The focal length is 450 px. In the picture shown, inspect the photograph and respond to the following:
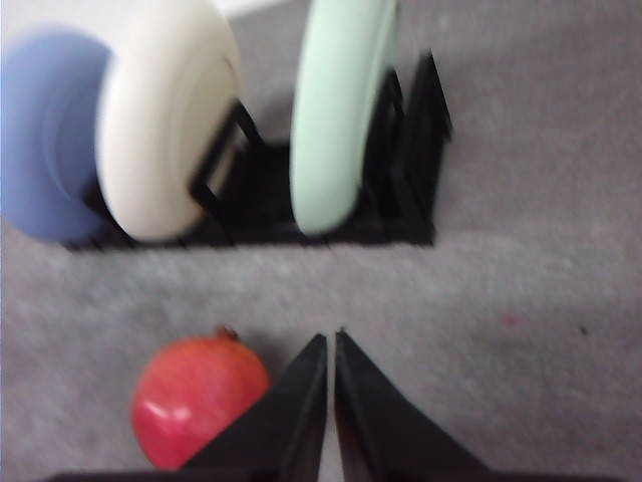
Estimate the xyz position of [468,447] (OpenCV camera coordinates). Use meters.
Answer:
(0.072, 0.108, 0.237)

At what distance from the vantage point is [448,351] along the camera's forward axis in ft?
0.89

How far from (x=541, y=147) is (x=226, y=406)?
274 mm

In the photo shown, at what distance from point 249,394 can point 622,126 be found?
0.30 meters

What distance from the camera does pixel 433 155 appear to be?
0.34 m

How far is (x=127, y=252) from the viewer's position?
456 millimetres

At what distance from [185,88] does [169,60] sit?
1.02 inches

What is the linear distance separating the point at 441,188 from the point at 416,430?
285 millimetres

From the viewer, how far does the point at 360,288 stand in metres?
0.32

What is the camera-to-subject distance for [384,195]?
309mm

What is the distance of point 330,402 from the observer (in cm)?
25.0

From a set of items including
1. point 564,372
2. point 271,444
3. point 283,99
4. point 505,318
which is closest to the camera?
point 271,444

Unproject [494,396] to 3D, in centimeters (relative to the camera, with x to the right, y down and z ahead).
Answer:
(8.9, 8.4, 24.6)

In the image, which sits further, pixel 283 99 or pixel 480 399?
pixel 283 99

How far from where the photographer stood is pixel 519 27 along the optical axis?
416mm

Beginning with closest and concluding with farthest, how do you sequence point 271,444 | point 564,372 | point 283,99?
1. point 271,444
2. point 564,372
3. point 283,99

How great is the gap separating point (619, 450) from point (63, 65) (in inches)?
17.69

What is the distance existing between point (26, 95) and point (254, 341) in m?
0.25

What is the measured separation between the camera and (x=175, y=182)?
1.091 ft

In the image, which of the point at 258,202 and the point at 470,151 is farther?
the point at 258,202

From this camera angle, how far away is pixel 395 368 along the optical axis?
276 millimetres

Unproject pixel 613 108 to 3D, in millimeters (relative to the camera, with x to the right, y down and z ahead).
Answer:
(201, -93, 324)

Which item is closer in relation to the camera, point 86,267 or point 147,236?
point 147,236
